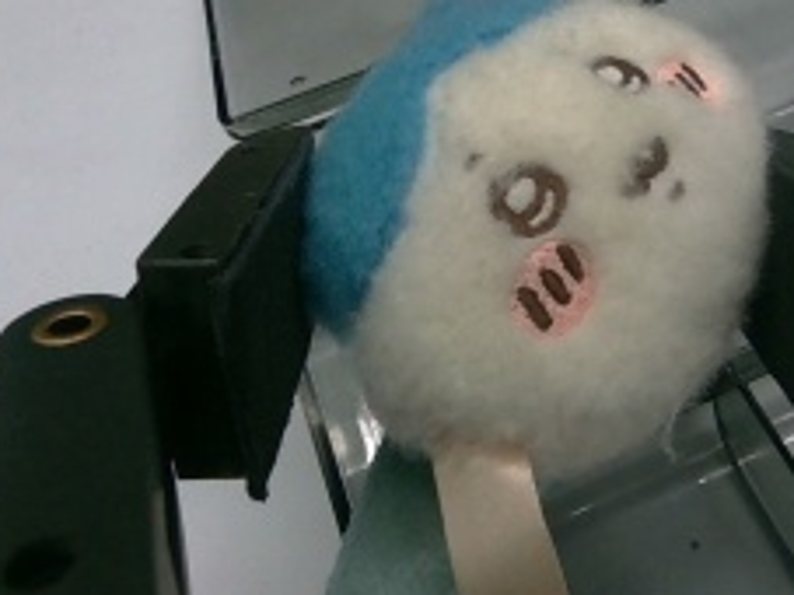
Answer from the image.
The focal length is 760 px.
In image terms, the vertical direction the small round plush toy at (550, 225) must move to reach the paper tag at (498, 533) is down.
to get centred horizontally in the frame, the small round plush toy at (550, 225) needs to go left.
